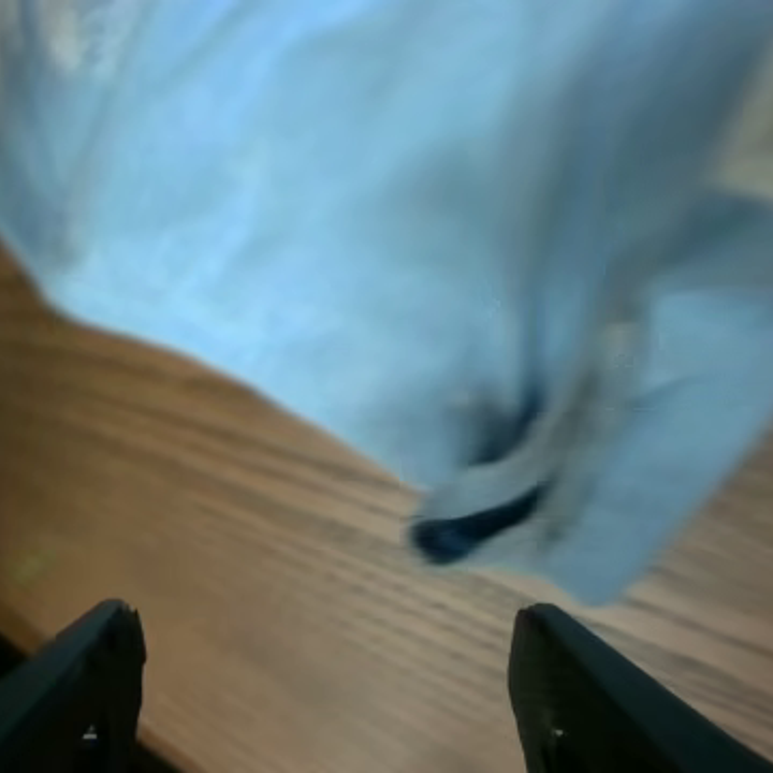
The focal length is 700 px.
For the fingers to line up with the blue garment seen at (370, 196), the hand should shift 12 millimetres right.
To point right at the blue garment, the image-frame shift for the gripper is up.
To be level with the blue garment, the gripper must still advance 122 millimetres.
